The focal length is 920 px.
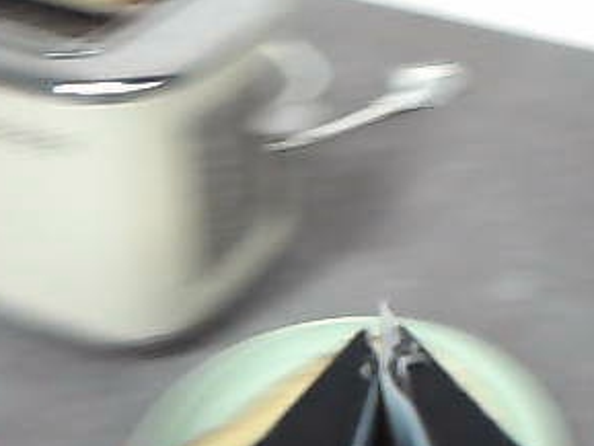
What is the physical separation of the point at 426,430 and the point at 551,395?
41.9 centimetres

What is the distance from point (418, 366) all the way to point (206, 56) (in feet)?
1.124

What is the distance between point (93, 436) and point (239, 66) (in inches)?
7.98

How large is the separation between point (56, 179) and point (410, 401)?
15.31 inches

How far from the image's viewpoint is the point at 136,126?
1.444 ft

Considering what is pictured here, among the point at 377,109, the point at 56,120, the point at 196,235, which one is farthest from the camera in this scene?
the point at 377,109

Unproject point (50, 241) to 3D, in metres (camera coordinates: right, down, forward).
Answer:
(-0.128, 0.009, 0.501)

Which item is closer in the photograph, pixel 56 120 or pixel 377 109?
pixel 56 120

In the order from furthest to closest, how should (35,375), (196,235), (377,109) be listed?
(377,109), (35,375), (196,235)

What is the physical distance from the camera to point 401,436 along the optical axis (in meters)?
0.105

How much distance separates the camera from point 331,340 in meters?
0.509

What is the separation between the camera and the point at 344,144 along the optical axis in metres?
0.699

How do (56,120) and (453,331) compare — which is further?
(453,331)

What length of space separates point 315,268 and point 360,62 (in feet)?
0.889

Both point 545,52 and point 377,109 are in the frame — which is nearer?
point 377,109

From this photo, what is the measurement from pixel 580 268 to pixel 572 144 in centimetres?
14.4

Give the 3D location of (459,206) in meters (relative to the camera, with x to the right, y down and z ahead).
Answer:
(0.112, -0.011, 0.630)

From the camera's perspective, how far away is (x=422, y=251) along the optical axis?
595mm

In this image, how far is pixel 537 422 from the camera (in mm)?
462

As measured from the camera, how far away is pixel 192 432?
0.465 metres

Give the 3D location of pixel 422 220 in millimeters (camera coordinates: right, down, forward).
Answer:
(84, -1, 620)

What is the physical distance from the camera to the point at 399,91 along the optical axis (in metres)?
0.741

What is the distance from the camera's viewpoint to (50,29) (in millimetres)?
468
